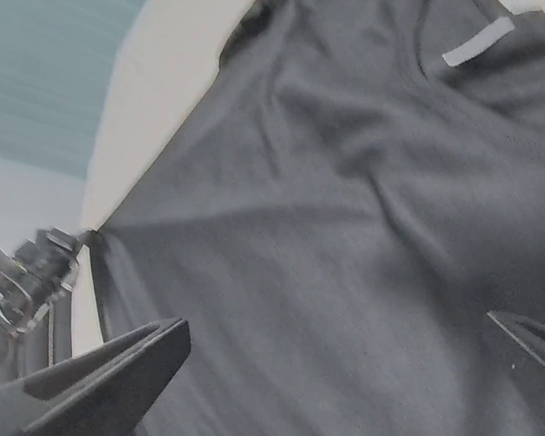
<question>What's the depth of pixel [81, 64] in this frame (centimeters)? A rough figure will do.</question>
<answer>The camera is 152 cm from pixel [81, 64].</answer>
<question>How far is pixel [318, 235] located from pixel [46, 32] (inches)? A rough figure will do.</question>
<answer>That's roughly 74 in.</answer>
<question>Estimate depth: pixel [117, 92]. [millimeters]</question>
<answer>Around 894 mm.</answer>
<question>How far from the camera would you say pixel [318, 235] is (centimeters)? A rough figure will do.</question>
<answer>Estimated at 18 cm.</answer>
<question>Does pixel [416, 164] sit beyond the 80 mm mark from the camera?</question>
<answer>yes</answer>
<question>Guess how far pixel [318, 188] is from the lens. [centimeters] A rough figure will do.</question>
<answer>The camera is 19 cm from pixel [318, 188].</answer>
